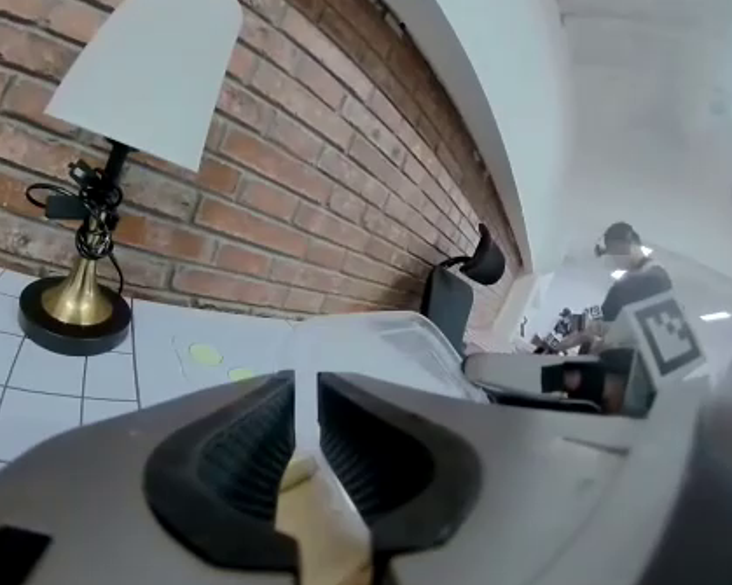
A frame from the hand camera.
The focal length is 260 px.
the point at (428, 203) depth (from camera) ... 807 millimeters.
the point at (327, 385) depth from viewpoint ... 102 millimeters.
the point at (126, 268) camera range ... 287 millimeters.
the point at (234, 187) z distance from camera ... 360 millimeters.
